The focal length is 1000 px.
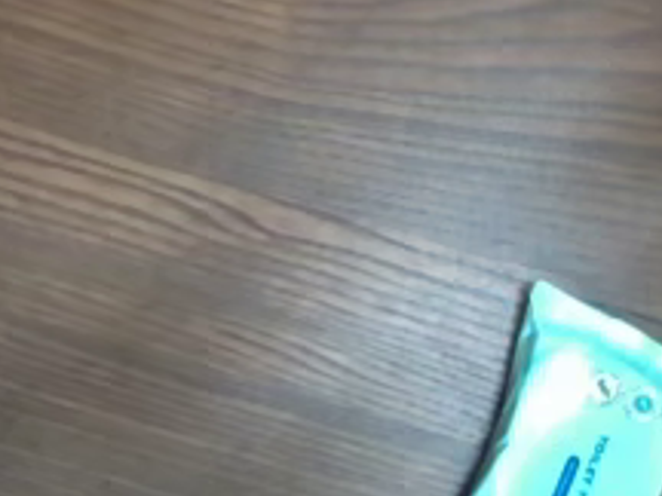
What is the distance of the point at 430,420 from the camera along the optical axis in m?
0.40

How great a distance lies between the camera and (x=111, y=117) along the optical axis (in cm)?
41.0

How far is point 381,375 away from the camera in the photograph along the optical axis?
0.40 meters

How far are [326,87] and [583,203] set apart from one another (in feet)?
0.39

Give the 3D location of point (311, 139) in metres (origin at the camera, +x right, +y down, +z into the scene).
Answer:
(-0.007, -0.045, 0.410)

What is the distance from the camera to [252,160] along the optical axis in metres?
0.41

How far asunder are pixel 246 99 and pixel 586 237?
15.1cm

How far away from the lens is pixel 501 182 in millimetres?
408

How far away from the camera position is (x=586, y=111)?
41.2 centimetres

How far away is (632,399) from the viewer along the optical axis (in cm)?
37.2

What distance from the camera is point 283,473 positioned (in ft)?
1.29

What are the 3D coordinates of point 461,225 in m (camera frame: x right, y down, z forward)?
(0.054, -0.010, 0.406)

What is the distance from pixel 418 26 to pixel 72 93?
5.74 inches

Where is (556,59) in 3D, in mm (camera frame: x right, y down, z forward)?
(97, -81, 415)

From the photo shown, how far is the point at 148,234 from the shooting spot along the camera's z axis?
40.5 cm

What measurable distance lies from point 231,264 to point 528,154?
130mm

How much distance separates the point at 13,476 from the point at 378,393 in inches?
5.54

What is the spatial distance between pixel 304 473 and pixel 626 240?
160 millimetres
